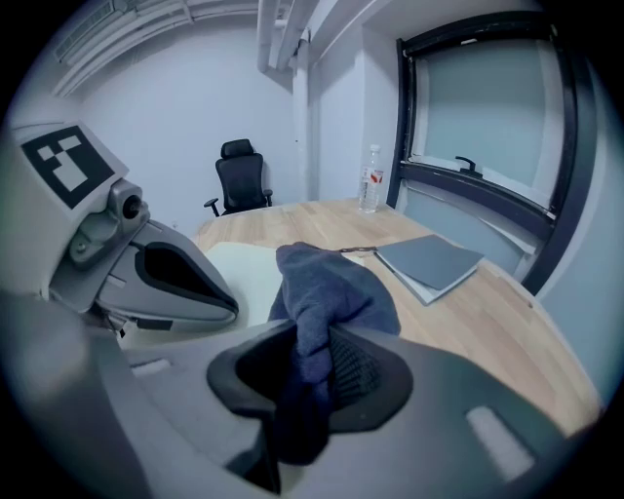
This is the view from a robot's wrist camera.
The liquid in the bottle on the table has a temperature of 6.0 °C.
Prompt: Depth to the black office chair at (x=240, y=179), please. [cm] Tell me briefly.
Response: 141.6cm, roughly.

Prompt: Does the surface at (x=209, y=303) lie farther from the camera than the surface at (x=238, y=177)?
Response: Nope

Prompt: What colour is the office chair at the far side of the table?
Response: The office chair is black.

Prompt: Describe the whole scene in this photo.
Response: A grey gripper holds a crumpled dark blue cloth over a light wooden table, with a second grey gripper bearing a black and white marker to the left. A grey folder or notebook and a clear bottle are on the table. Behind it are a black office chair, pale walls and a dark-framed window.

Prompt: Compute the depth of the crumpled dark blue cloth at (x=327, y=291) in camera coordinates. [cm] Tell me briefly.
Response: Maybe 10.9cm.

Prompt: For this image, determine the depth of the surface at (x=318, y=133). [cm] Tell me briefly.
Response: Around 121.2cm.

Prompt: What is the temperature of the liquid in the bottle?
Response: 6.0 °C

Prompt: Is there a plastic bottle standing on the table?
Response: Yes, there is.

